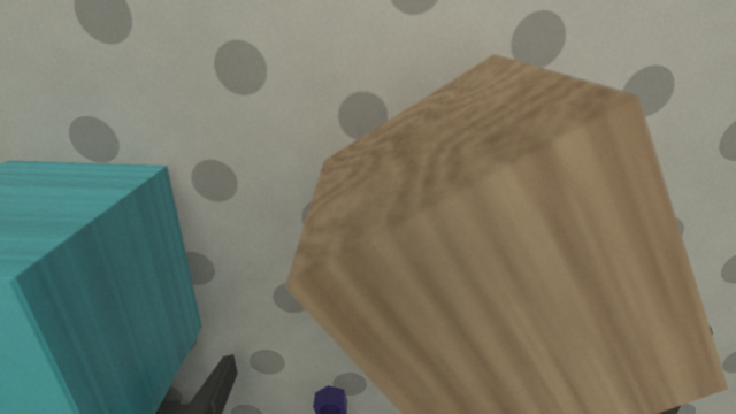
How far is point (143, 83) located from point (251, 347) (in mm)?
102

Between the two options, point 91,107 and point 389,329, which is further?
point 91,107

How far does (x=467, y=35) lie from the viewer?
0.099 meters

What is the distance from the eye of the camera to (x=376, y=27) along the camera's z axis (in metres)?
0.098

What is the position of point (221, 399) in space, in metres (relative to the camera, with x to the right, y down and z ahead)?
(-0.048, 0.064, 0.124)

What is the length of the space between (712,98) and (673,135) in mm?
13

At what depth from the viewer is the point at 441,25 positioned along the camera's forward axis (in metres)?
0.098

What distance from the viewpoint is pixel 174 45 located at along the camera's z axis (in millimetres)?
100

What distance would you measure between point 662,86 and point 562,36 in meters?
0.033

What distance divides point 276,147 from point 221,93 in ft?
0.068

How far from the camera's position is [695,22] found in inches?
3.83

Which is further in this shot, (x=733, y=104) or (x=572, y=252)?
(x=733, y=104)

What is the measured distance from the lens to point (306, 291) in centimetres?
6.1

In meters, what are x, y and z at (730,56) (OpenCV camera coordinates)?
(0.097, -0.040, 0.101)

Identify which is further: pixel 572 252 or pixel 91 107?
pixel 91 107

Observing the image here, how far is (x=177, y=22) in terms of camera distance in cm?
9.7

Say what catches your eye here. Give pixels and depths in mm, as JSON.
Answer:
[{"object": "block", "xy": [508, 254], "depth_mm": 58}, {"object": "nut", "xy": [330, 397], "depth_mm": 154}]

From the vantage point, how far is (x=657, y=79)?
104 millimetres
